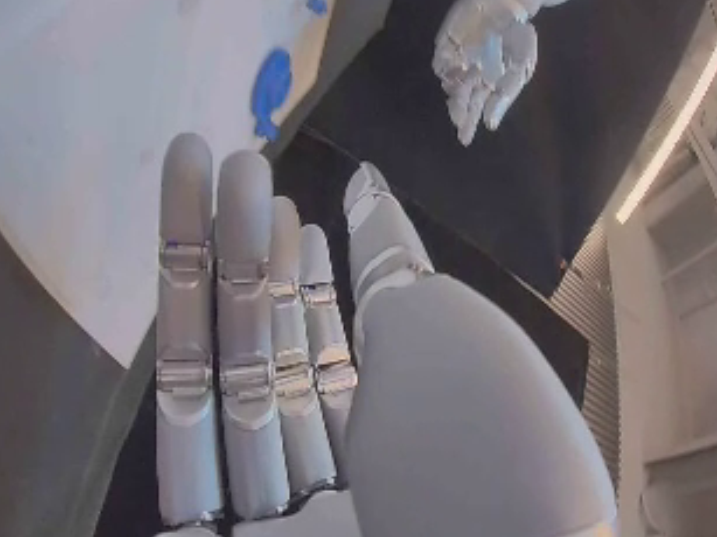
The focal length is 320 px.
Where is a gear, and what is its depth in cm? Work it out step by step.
Position in the image: (269, 94)
Edges: (257, 134), (283, 49)
Apparent span = √((283 − 257)² + (134 − 49)²) = 89 px
Actual span ≈ 7.6 cm
Distance from the camera = focal length × actual span ÷ apparent span = 320 × 7.6 ÷ 89 = 27.3 cm
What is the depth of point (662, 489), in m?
1.456
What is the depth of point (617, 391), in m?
1.535
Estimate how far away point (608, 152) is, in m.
0.934
